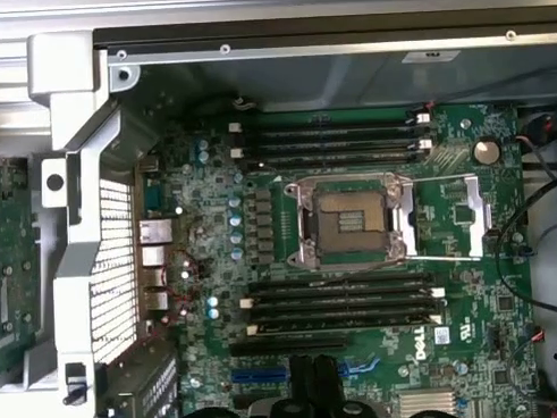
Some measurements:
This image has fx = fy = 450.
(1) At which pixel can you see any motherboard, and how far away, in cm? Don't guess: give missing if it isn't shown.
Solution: (x=365, y=251), 35.7 cm
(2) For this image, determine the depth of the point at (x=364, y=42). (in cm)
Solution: It's 21.1 cm away.
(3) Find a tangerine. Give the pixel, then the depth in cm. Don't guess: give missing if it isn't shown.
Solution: missing
